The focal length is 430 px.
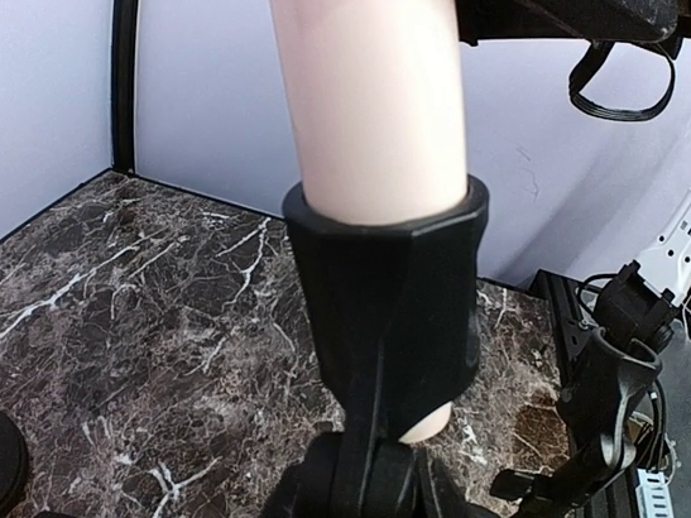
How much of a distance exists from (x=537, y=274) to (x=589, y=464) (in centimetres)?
51.5

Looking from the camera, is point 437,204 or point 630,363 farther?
point 630,363

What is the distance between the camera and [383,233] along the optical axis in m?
0.07

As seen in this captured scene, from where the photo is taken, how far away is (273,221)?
0.60 metres

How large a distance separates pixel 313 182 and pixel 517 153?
0.54 metres

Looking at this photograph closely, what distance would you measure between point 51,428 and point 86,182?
17.01 inches

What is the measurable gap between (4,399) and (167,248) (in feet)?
0.89

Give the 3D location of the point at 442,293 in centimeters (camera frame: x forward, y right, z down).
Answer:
(7.2, 1.6, 0.6)

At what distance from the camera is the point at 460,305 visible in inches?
2.92

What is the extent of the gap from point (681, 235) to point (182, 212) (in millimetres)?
600

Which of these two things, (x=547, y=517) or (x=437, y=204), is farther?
(x=547, y=517)

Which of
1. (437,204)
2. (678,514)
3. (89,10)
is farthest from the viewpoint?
(89,10)

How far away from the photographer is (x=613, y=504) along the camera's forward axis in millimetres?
310

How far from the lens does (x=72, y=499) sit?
244 mm

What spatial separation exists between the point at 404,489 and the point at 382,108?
0.06 m

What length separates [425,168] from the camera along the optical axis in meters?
0.07

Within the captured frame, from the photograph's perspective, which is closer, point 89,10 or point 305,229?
point 305,229

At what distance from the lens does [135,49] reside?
58.8cm

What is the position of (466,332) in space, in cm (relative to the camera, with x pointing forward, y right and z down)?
(7.8, 2.2, 1.4)

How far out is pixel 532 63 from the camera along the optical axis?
47.5 centimetres

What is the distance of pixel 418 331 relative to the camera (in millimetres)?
73

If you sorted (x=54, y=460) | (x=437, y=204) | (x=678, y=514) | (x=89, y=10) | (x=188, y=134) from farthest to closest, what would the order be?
(x=188, y=134) > (x=89, y=10) > (x=678, y=514) > (x=54, y=460) > (x=437, y=204)

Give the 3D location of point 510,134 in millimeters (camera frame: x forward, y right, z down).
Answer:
(533, 220, -165)
